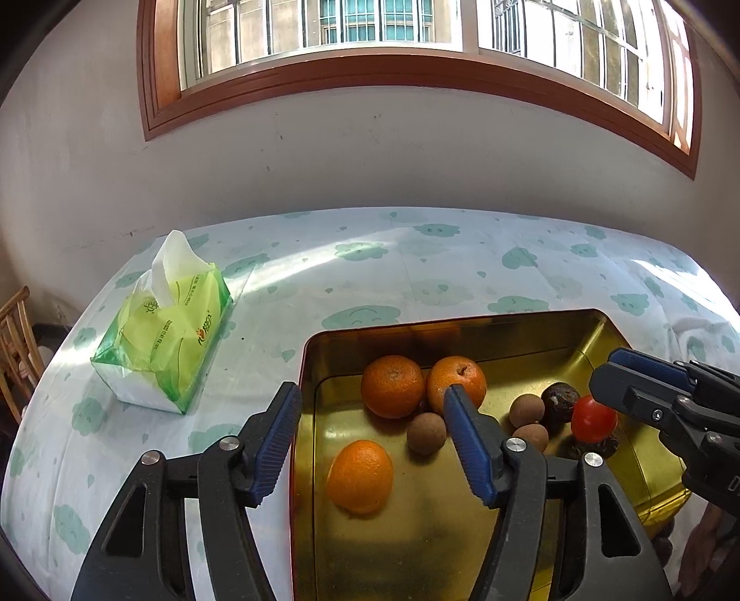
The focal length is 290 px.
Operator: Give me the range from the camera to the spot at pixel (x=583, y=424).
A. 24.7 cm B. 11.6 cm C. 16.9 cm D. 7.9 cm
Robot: B. 11.6 cm
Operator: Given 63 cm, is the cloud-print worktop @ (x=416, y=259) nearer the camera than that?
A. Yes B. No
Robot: A. Yes
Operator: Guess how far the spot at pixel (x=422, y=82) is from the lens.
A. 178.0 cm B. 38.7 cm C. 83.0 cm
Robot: B. 38.7 cm
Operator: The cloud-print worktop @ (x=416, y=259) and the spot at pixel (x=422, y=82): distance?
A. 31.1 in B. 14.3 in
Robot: B. 14.3 in
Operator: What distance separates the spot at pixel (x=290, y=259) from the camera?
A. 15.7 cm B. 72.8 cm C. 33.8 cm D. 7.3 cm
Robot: C. 33.8 cm
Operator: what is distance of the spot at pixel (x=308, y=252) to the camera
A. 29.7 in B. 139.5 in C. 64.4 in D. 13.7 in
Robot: D. 13.7 in
